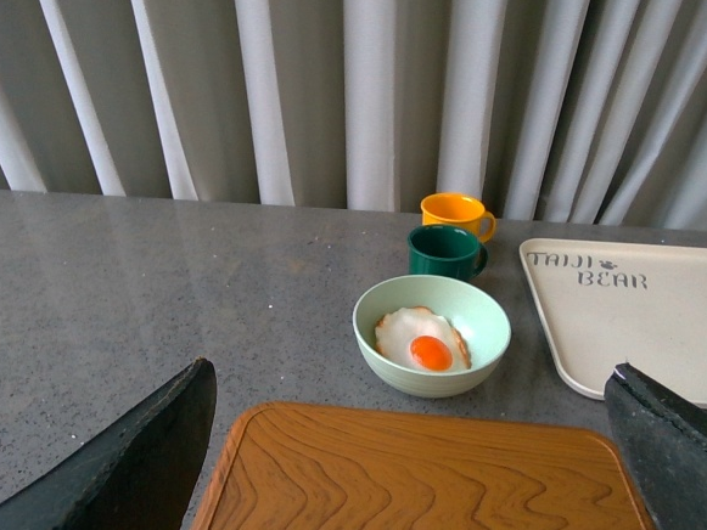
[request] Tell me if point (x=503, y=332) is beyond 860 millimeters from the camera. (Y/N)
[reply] N
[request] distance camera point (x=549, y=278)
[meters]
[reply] It's 0.562 meters away.
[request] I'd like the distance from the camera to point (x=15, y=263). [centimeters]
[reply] About 59.2 centimeters from the camera.
